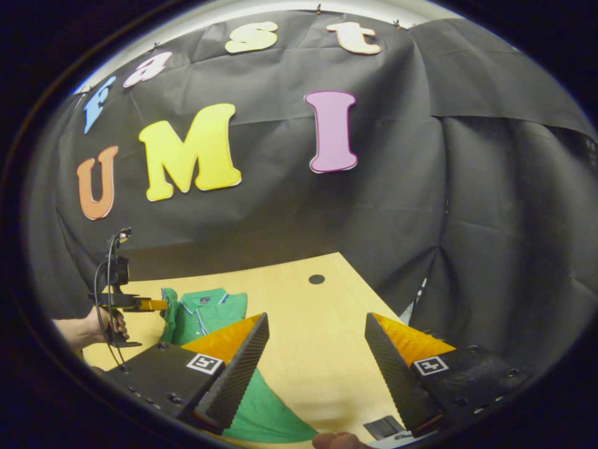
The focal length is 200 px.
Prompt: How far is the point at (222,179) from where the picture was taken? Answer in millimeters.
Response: Around 563 mm.

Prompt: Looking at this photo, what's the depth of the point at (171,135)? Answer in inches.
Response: The camera is 18.8 in from the point at (171,135).

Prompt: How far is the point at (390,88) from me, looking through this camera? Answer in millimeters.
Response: It's roughly 462 mm from the lens.

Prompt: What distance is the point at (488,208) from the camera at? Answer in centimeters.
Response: 37.3 cm.

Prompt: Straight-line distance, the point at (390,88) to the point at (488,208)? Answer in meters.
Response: It comes to 0.539 m.

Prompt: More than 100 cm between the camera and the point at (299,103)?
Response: No.

